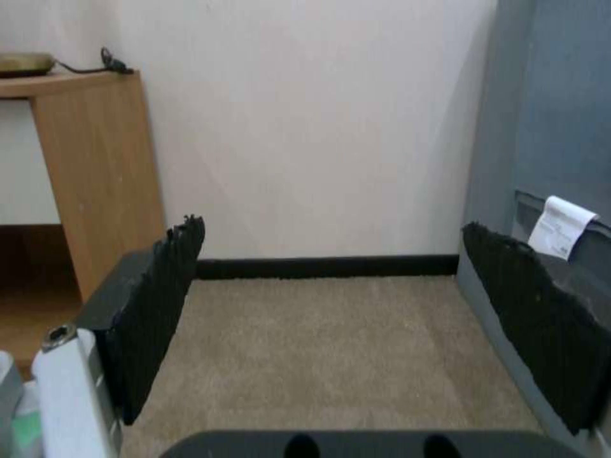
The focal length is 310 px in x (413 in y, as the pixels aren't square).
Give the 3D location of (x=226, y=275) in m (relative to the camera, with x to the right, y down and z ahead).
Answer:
(-0.232, 0.101, 0.902)

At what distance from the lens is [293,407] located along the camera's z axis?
1.927 feet

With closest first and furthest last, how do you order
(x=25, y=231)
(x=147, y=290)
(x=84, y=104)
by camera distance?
1. (x=147, y=290)
2. (x=84, y=104)
3. (x=25, y=231)

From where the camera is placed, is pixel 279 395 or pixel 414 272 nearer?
pixel 279 395

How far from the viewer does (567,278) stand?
0.270 feet

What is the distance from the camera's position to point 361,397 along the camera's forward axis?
0.603 meters

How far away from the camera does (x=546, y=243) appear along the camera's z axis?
48.0 centimetres

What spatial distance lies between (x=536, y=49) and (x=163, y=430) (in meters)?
0.891

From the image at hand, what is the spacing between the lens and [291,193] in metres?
0.845

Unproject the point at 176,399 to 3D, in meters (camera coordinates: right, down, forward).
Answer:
(-0.253, 0.250, 0.602)

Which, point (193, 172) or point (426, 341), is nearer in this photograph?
point (426, 341)

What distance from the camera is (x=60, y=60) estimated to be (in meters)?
0.741

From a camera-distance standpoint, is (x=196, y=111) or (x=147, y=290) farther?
(x=196, y=111)

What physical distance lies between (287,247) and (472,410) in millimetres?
530

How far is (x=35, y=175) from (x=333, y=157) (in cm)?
60.5

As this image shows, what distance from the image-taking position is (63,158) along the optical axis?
49.7 cm

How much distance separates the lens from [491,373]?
0.642 meters

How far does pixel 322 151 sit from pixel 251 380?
1.491 feet

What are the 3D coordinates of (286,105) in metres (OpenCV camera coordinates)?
(-0.049, -0.236, 0.776)

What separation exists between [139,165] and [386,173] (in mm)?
619

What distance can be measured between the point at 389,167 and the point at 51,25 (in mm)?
862

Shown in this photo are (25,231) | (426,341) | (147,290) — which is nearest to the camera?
(147,290)

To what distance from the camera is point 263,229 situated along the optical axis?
874 millimetres
